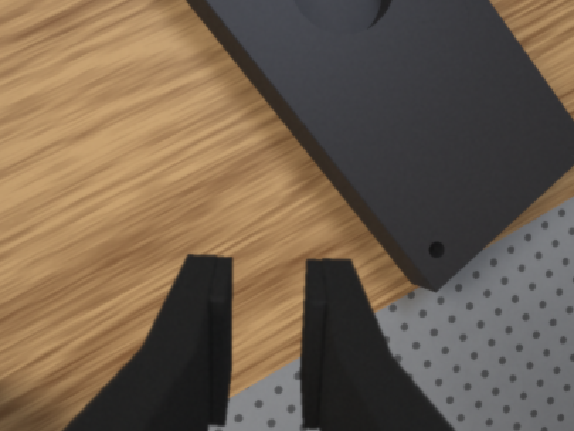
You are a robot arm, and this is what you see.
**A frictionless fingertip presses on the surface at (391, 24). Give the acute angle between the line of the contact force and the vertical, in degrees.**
0

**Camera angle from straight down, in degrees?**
13

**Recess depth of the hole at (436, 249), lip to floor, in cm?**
1.0

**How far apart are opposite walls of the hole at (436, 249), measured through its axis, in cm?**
0.7

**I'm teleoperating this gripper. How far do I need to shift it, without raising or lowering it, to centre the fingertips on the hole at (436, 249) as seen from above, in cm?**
9.4

